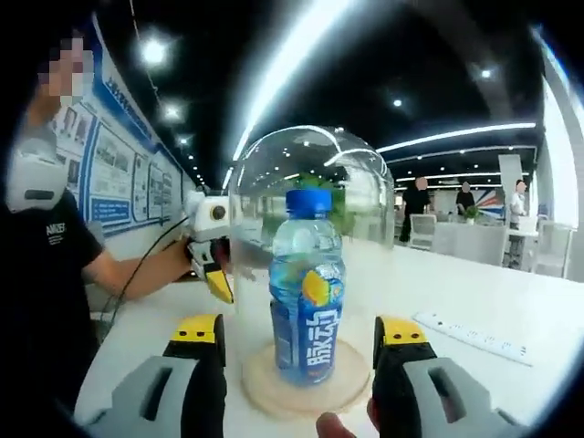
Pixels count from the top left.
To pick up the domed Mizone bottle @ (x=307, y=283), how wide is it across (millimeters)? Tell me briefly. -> Just about 64 millimeters.
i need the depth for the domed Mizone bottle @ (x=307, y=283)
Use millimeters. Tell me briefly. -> 144 millimeters from the camera.
